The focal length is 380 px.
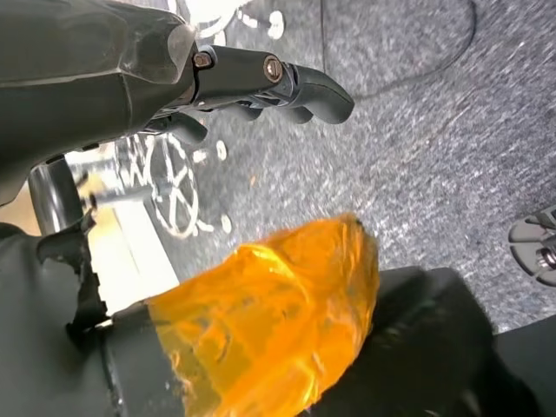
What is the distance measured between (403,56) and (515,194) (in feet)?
0.883

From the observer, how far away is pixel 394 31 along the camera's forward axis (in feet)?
2.054

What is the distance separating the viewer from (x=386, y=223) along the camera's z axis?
0.711 meters

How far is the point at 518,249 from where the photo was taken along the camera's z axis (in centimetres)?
53.9

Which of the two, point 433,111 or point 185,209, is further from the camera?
point 185,209

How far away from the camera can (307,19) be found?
0.760 metres

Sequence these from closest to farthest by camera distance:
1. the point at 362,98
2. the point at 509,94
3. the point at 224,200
the point at 509,94, the point at 362,98, the point at 224,200

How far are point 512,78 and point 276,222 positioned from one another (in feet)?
1.877

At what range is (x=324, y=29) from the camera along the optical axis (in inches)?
28.86

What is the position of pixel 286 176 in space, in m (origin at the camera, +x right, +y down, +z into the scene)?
(0.017, -0.075, 0.894)

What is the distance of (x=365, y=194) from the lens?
2.409 feet

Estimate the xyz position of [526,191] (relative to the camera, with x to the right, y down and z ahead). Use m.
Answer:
(0.333, -0.023, 0.530)

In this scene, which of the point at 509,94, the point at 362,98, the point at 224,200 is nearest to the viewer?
the point at 509,94

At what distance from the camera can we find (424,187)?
640mm

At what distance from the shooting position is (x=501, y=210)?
1.830ft

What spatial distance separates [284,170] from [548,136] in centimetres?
51.4

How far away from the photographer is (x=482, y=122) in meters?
0.553

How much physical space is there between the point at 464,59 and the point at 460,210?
0.725 feet

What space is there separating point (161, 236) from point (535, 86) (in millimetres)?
1267

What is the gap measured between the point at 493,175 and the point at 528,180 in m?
0.044

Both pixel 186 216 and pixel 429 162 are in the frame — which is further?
pixel 186 216

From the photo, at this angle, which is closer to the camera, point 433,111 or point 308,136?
point 433,111

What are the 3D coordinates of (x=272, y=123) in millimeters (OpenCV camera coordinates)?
(-15, -201, 900)
